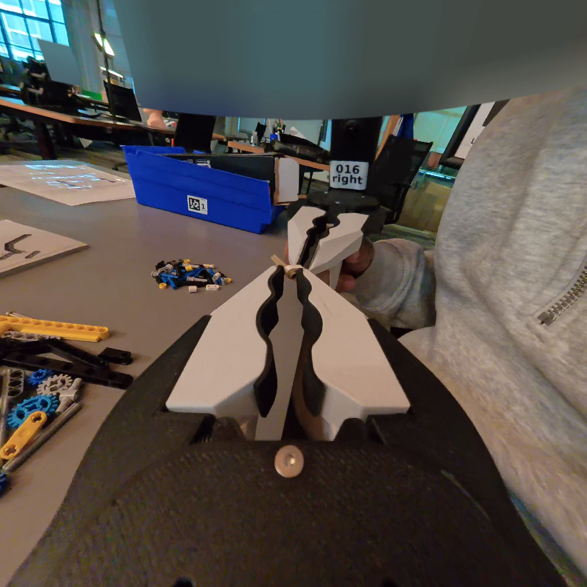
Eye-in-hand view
point (251, 172) z-depth	490 mm
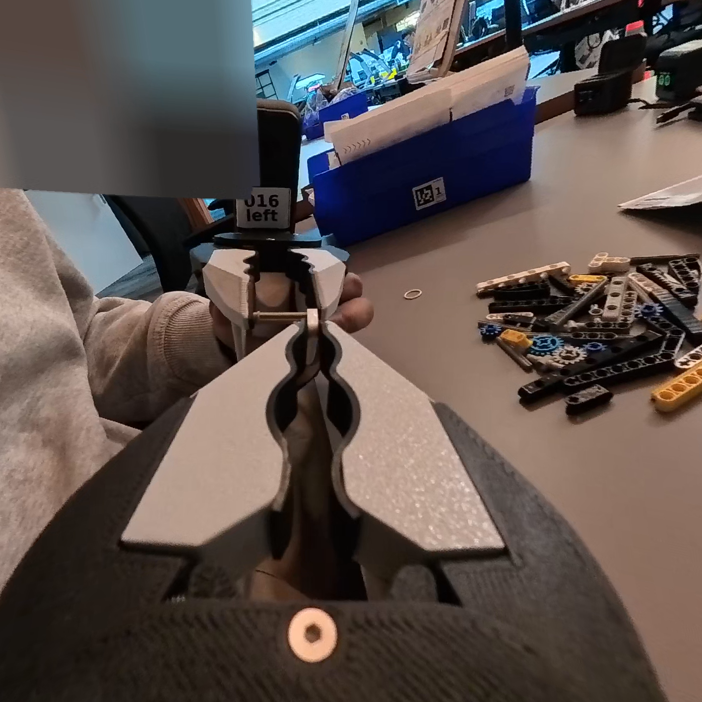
point (603, 328) z-depth	262 mm
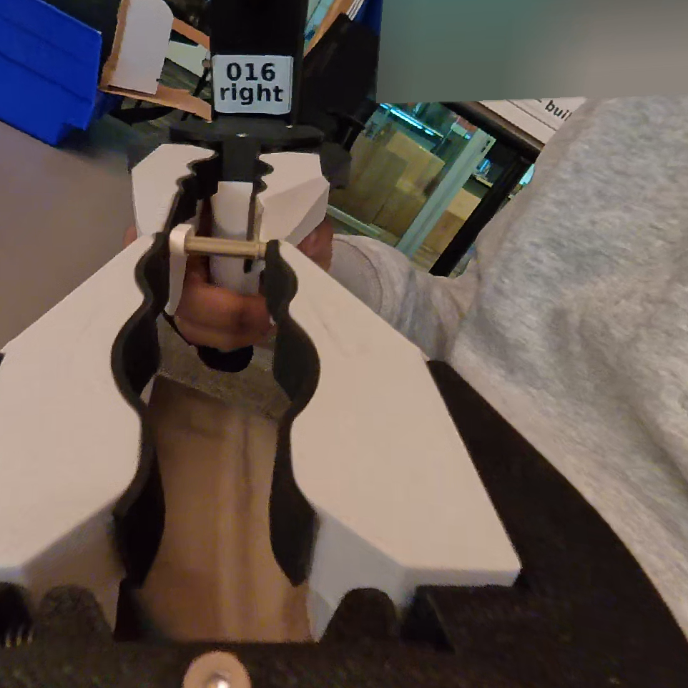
point (76, 453) z-depth	72 mm
